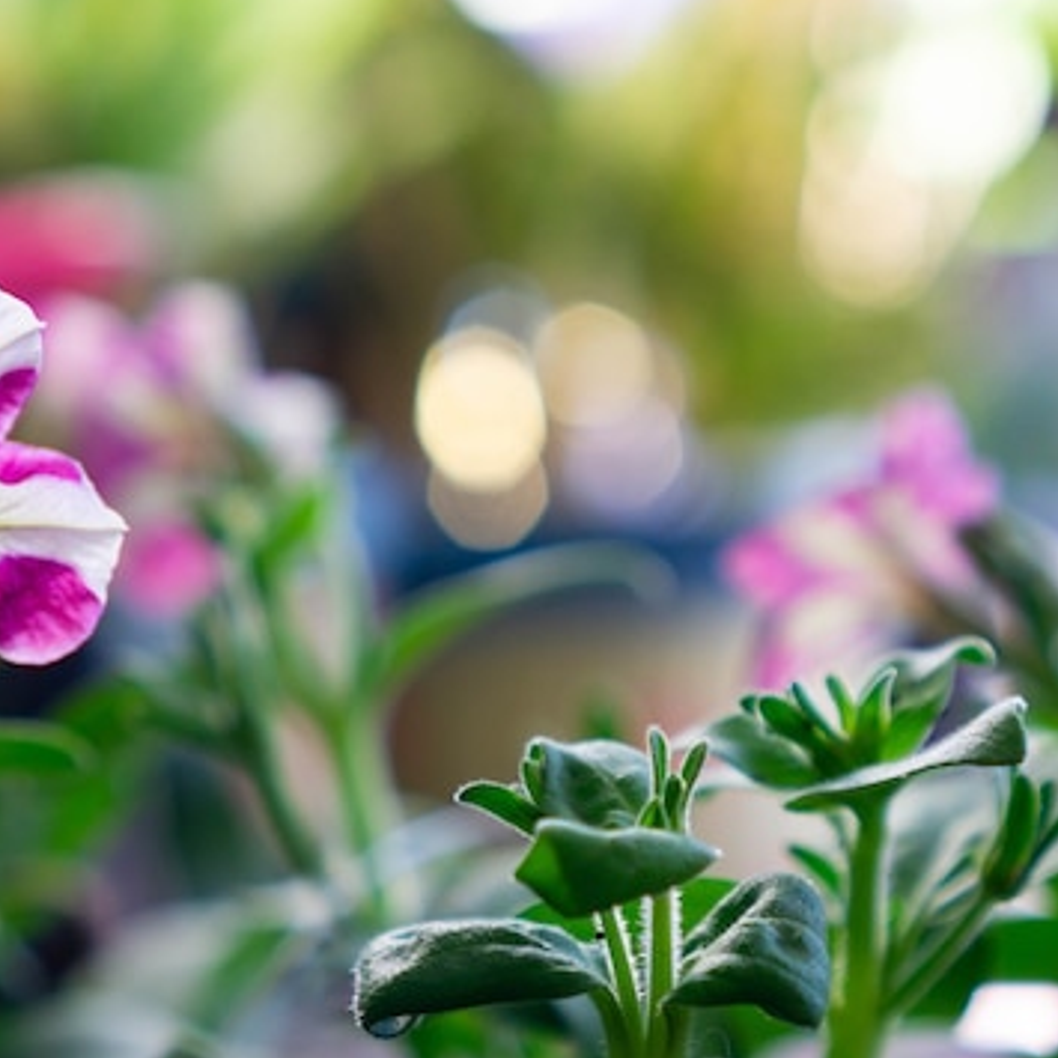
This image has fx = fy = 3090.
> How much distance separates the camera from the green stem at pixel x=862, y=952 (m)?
0.346 m
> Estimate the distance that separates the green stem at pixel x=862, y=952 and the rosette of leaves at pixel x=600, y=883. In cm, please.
6.8 cm
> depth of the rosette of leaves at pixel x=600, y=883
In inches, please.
11.4 in
